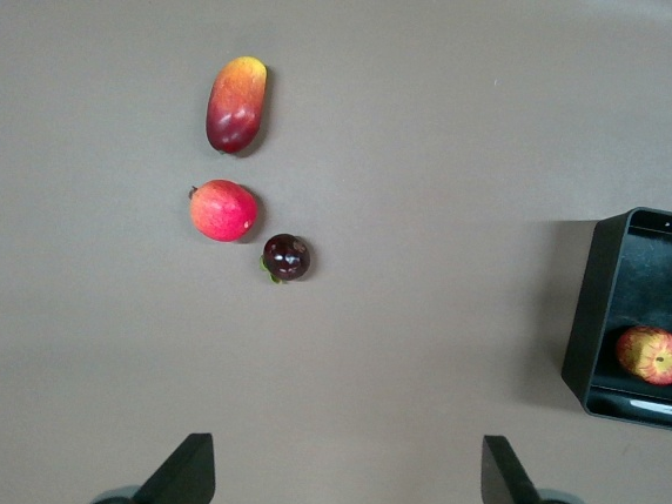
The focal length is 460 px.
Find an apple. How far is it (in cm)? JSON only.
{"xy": [652, 354], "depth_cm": 54.5}
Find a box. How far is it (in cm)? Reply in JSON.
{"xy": [598, 307], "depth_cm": 53.3}
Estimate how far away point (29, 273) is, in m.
0.638
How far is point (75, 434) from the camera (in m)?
0.662
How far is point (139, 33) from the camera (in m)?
0.598
